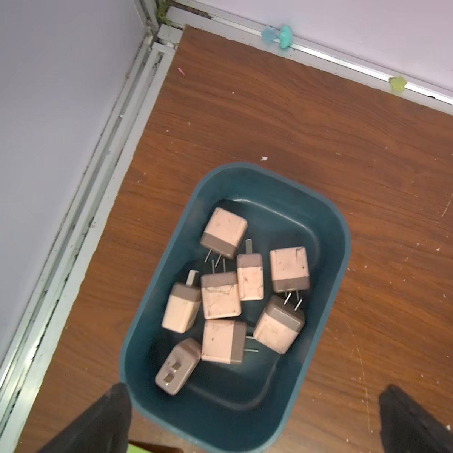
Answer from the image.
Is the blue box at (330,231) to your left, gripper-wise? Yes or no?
No
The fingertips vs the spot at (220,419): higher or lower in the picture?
The fingertips are higher in the picture.
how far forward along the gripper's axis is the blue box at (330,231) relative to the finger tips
Close to 19 cm.
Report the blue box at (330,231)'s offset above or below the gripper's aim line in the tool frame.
Shift 3 cm down.
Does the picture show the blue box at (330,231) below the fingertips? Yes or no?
No.
